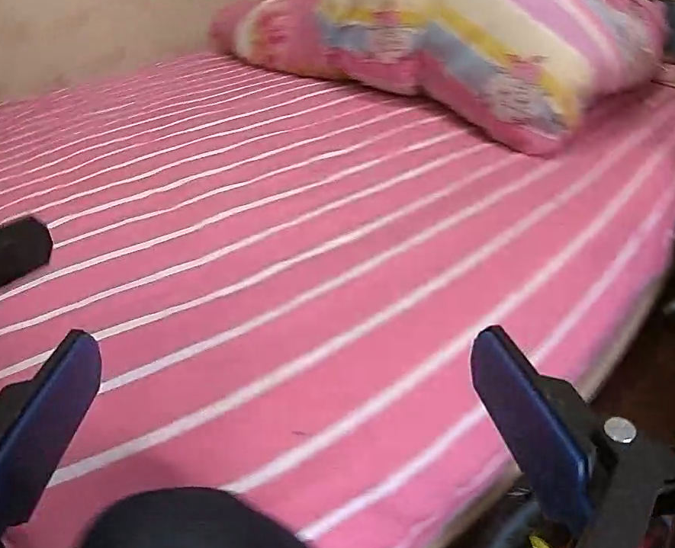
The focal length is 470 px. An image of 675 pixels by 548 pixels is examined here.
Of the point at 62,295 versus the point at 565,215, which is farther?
the point at 565,215

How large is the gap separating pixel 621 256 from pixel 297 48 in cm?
87.7

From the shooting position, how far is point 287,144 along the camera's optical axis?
76.8 centimetres

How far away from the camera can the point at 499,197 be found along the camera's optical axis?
604 millimetres

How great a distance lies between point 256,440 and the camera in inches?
13.78

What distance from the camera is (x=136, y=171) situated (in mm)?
701

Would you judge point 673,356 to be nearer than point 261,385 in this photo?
No

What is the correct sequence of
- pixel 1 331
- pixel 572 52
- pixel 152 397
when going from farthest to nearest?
pixel 572 52
pixel 1 331
pixel 152 397

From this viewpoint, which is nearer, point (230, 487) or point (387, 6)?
point (230, 487)

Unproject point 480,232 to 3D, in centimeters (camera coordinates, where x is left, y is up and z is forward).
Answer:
(-17.1, 4.6, 54.3)

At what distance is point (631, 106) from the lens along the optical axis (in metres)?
0.892

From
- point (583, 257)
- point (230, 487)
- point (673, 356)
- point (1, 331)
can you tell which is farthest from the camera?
point (673, 356)

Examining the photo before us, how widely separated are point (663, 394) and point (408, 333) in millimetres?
840

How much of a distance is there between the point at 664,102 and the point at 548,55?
1.935 ft

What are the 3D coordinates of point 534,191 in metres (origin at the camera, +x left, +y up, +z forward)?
(-0.279, 0.107, 0.615)

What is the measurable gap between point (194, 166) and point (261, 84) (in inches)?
18.56

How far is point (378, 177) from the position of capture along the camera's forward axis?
66.7 cm

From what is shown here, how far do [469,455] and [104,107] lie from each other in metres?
1.099

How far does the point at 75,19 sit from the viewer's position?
1394mm

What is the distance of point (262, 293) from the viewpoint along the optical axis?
0.474 m

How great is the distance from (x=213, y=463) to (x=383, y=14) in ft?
2.544

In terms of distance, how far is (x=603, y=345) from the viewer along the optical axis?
1.840 feet

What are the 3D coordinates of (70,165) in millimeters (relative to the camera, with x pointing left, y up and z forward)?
(481, 187, 735)
